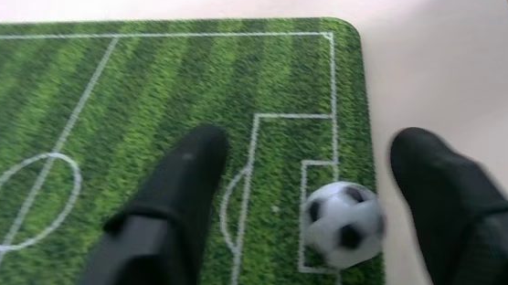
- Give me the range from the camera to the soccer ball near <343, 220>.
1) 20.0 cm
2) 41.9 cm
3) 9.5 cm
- 3)
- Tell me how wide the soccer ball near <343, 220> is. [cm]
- 2.3 cm
